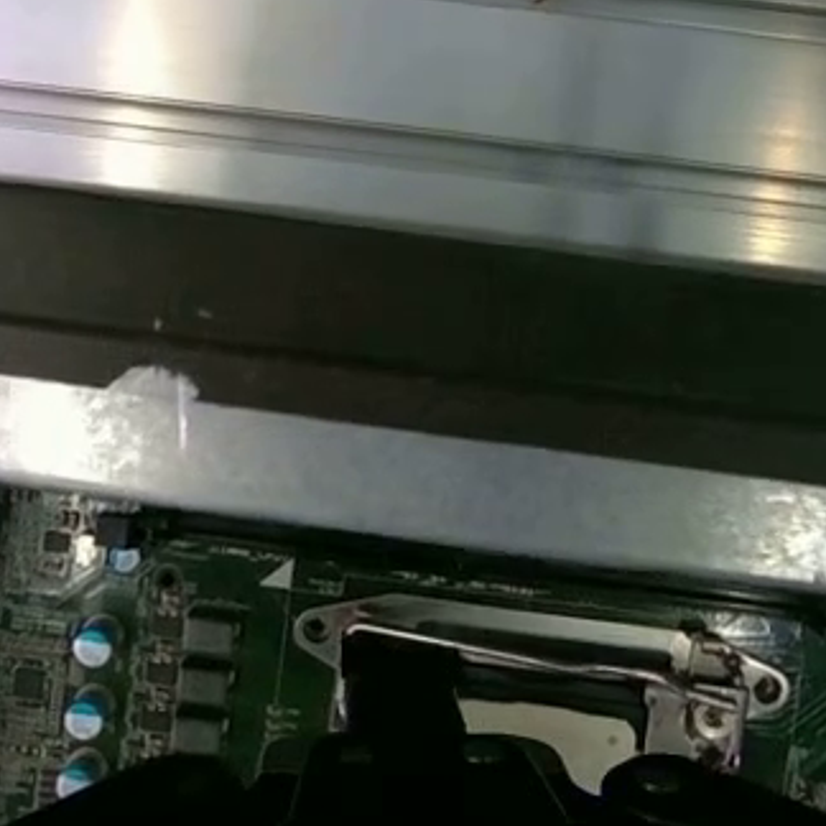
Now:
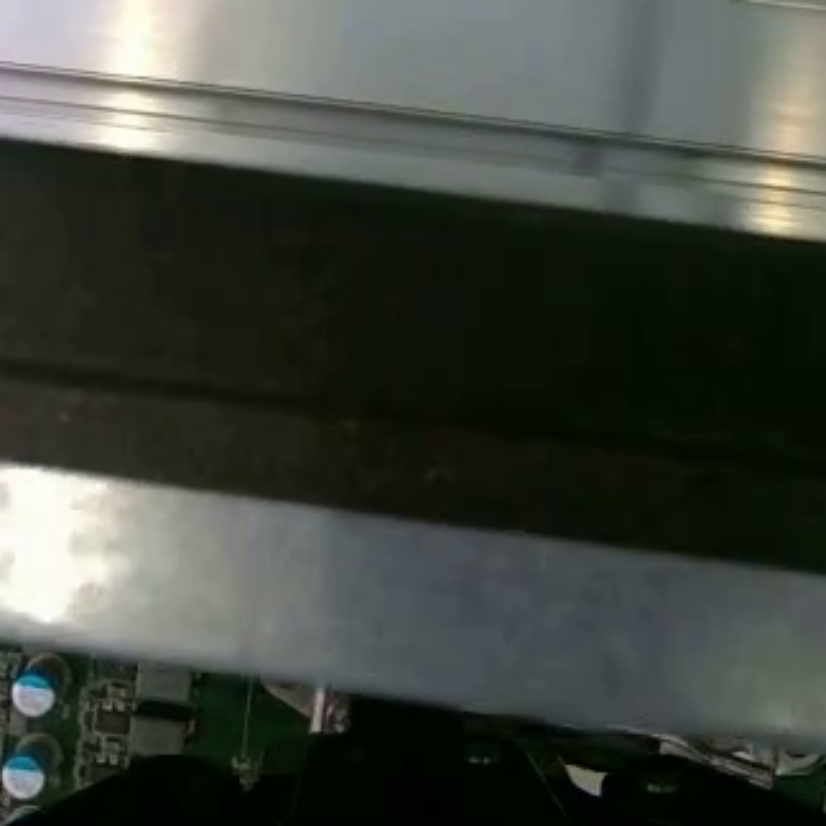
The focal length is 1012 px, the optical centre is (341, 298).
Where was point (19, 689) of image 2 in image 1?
[79, 644]
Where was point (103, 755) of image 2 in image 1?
[152, 704]
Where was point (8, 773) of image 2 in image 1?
[70, 718]
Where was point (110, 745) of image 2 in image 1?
[159, 694]
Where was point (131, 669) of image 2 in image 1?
[180, 625]
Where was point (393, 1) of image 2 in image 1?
[408, 31]
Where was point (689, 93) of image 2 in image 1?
[674, 114]
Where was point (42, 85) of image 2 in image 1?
[91, 106]
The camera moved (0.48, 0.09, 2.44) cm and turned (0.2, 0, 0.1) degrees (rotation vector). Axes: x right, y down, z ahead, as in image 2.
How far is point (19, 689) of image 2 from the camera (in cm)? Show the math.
In image 1: (79, 644)
Lens distortion: small
With the camera's turn undone = (79, 644) rotated by (-0.2, 0, -0.1) degrees = (79, 648)
Parallax in x = 79 - 19 = 60 px
Pixels from centre = 79 - 341 = -262 px
Depth = (focal length * move right - pixels from centre * move ahead) / parallax = (1012 * 0.48 - (-262) * 2.44) / 60 = (485.76 - (-639.28)) / 60 = 1125.04 / 60 = 18.8 cm
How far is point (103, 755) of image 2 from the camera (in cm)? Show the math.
In image 1: (152, 704)
Lens distortion: small
With the camera's turn undone = (152, 704) rotated by (-0.2, 0, -0.1) degrees = (152, 708)
Parallax in x = 152 - 103 = 49 px
Pixels from centre = 152 - 341 = -189 px
Depth = (focal length * move right - pixels from centre * move ahead) / parallax = (1012 * 0.48 - (-189) * 2.44) / 49 = (485.76 - (-461.16)) / 49 = 946.92 / 49 = 19.3 cm
